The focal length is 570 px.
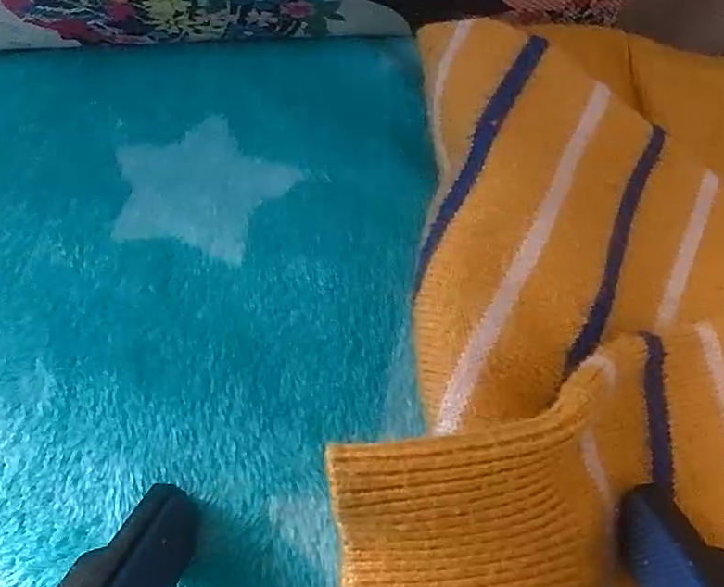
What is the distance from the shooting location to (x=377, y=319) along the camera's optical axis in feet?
0.44

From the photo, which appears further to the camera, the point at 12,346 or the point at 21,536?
the point at 12,346

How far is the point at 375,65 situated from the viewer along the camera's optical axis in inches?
7.11

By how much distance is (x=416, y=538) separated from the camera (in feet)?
0.28

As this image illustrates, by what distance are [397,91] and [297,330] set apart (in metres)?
0.09

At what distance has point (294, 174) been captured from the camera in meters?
0.16

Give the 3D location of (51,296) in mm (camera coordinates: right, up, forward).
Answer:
(-84, 0, 138)

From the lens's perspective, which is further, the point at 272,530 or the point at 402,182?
the point at 402,182

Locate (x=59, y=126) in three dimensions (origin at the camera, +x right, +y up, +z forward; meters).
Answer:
(-0.105, 0.059, 0.171)

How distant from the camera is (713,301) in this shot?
111mm

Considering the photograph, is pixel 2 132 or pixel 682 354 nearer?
pixel 682 354

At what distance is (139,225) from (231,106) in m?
0.05

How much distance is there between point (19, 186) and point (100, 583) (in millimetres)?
135

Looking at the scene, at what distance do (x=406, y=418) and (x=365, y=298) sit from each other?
32mm

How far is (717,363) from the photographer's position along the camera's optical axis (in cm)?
10.3

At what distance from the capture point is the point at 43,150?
0.546 feet

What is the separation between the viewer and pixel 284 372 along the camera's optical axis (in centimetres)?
12.8

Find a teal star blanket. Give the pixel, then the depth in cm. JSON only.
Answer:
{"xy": [88, 305], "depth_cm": 13.7}
